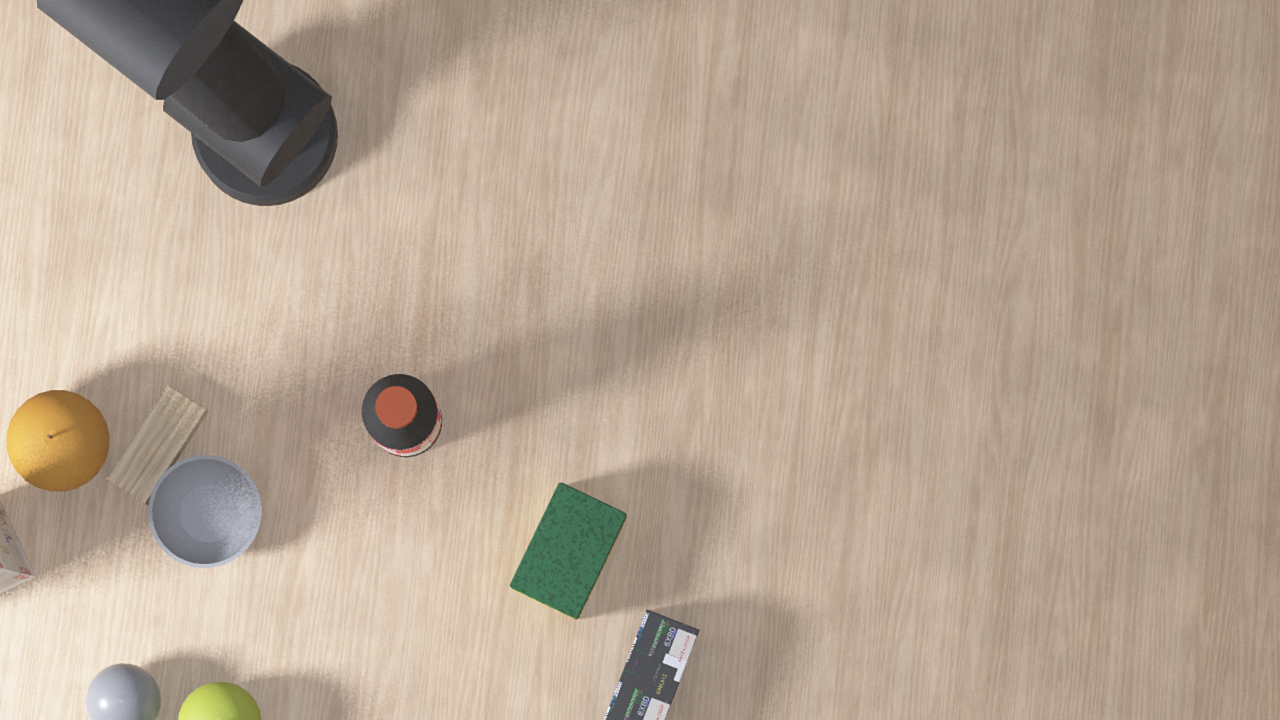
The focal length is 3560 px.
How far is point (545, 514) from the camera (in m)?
2.694
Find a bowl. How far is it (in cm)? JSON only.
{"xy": [204, 511], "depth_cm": 272.9}
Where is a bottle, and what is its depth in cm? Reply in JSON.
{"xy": [402, 415], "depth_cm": 261.0}
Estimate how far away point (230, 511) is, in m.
2.729
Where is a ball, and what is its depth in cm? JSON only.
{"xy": [123, 694], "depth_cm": 266.3}
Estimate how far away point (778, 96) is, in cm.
276.8
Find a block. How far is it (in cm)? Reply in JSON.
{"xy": [157, 444], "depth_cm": 271.8}
